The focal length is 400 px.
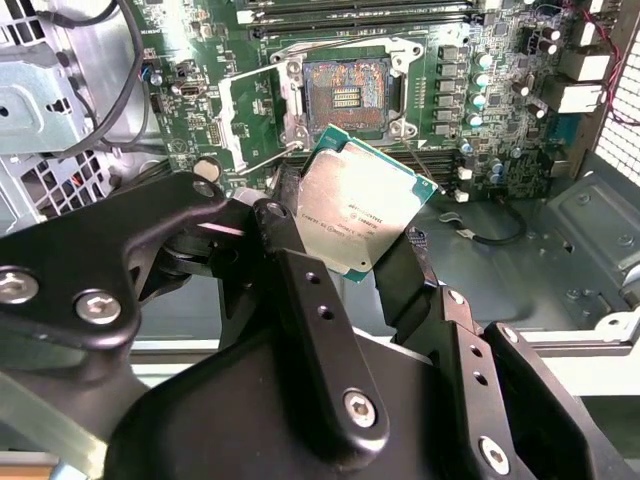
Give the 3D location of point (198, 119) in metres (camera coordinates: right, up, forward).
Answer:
(-0.090, 0.089, 0.296)

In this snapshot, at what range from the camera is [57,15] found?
0.26 m

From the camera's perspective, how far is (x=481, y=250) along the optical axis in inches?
11.18

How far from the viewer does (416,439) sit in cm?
7.2

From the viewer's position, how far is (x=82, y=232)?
0.241ft

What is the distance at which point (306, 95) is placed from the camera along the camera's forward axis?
279mm

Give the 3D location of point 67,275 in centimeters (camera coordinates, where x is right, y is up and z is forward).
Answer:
(-4.1, -0.6, 6.4)

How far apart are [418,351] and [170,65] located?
26.0cm

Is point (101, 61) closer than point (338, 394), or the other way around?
point (338, 394)

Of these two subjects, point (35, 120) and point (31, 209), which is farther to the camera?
point (31, 209)

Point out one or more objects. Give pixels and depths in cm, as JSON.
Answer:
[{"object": "cpu cover", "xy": [241, 115], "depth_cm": 29.3}]

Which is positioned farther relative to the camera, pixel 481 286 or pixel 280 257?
pixel 481 286

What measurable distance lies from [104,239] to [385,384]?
6.2 centimetres

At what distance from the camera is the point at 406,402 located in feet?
0.26

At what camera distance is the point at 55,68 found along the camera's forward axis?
205 millimetres

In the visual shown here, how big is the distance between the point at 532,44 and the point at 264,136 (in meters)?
0.19

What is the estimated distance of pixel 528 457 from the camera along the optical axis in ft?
0.30

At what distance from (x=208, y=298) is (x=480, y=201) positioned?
230 millimetres
